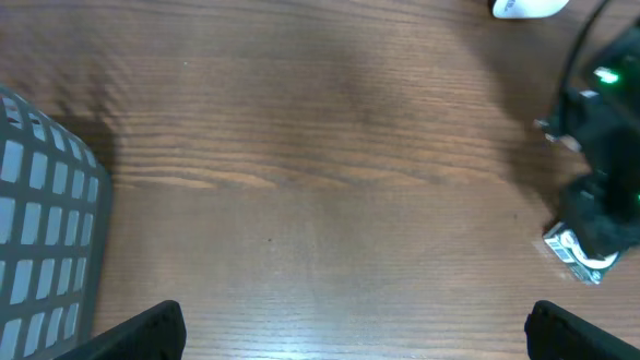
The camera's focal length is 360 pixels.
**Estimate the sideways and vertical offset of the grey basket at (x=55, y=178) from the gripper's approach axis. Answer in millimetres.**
210 to the left / 25 down

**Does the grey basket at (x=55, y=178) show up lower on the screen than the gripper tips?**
no

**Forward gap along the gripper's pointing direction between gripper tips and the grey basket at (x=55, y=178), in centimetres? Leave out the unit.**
15.8

